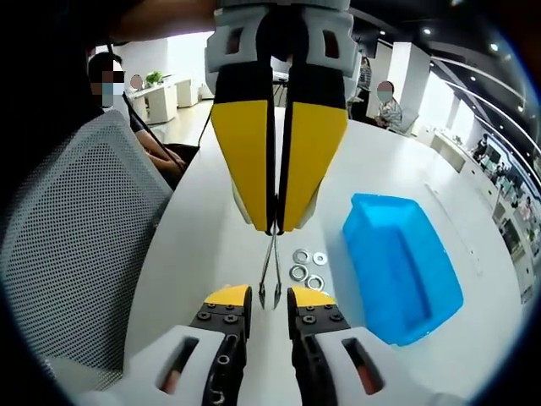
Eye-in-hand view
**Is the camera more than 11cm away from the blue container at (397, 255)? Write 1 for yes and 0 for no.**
1

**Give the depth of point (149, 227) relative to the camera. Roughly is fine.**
20cm.

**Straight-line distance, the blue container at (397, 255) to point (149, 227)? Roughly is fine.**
33cm.

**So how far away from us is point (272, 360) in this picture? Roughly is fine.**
11cm.

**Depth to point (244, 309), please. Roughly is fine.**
8cm.

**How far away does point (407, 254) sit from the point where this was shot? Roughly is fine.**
19cm.

